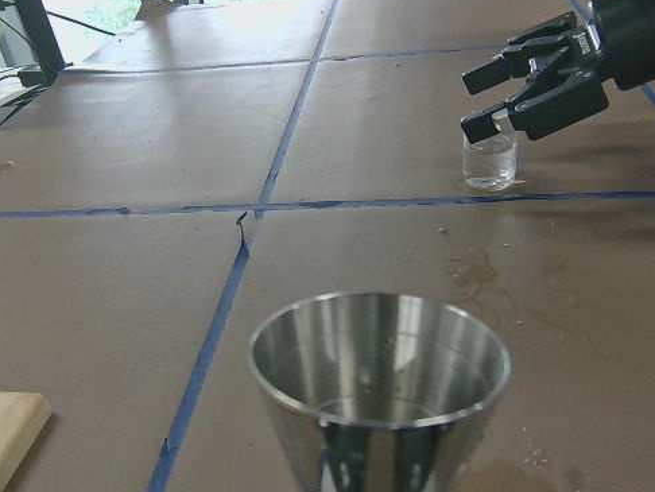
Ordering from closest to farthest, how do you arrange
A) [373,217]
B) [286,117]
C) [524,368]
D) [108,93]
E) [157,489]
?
[157,489], [524,368], [373,217], [286,117], [108,93]

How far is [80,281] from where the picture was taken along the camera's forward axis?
0.514 metres

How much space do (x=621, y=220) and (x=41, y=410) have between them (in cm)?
44.3

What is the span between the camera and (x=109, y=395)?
0.406m

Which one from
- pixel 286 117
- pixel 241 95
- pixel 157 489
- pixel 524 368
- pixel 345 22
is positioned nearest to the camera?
pixel 157 489

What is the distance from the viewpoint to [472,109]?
2.316ft

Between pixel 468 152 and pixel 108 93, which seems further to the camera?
pixel 108 93

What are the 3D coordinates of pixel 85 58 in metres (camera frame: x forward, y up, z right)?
(1.026, 0.311, -0.401)

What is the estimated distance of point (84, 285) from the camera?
1.668ft

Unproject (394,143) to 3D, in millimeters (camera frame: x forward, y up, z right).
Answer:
(657, 108, 70)

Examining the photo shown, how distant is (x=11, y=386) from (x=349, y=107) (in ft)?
1.576

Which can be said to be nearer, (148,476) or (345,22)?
(148,476)

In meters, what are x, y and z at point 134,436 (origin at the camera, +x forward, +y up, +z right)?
(0.378, -0.114, -0.116)

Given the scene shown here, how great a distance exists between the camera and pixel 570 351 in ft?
1.297

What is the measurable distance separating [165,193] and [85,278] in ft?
0.451

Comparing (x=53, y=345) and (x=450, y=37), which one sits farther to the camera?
(x=450, y=37)

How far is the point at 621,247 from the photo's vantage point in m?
0.474

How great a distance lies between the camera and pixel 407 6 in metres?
1.089

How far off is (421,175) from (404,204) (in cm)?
5.1

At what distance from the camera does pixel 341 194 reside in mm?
583

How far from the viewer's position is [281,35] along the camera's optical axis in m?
1.026

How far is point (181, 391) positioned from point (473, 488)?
0.614 ft

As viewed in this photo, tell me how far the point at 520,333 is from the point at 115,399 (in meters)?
0.265
